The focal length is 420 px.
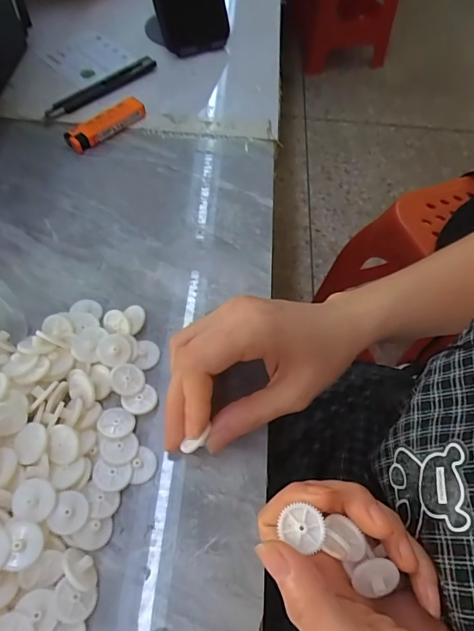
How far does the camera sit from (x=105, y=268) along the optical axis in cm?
32.9

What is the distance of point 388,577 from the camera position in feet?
0.653

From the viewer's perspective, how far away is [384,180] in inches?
61.34

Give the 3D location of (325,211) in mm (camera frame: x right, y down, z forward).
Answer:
(311, -366, 1474)

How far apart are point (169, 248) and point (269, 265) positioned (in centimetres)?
8.2

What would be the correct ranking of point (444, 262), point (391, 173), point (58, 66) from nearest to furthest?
point (444, 262), point (58, 66), point (391, 173)

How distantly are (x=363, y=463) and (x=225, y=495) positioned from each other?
136mm

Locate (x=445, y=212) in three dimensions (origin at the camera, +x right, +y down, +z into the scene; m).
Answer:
(0.387, -0.192, 0.782)

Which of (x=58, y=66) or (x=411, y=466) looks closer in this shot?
(x=411, y=466)

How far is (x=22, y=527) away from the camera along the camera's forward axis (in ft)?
0.694

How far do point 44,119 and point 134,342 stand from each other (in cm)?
27.4

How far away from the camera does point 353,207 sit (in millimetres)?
1481

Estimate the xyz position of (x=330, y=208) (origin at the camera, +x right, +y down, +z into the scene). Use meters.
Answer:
(0.328, -0.376, 1.482)

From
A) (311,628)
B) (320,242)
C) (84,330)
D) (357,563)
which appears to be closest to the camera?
(311,628)

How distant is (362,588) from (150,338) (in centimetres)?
19.3

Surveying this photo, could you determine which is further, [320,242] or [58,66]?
[320,242]

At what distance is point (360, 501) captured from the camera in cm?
19.9

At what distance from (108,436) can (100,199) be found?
21.0 cm

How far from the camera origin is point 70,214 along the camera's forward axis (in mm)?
356

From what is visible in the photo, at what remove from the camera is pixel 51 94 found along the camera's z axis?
0.440 metres

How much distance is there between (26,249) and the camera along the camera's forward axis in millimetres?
336

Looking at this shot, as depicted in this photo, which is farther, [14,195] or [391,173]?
[391,173]

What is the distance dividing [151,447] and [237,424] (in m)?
0.062
